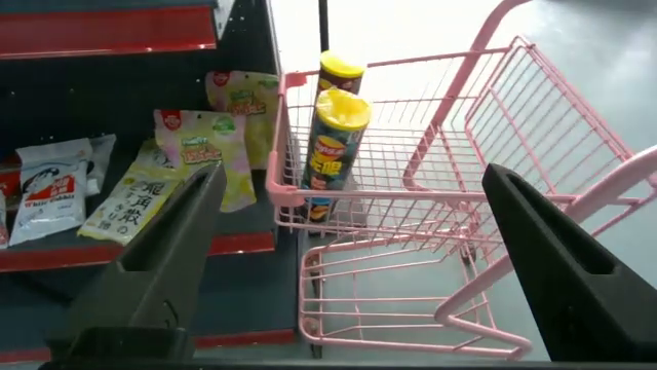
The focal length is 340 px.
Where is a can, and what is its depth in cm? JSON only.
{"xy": [341, 73], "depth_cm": 48.2}
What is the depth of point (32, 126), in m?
0.791
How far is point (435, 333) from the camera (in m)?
1.059
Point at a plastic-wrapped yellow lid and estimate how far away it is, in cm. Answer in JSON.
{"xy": [343, 108], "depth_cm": 40.8}
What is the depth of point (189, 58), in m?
0.694
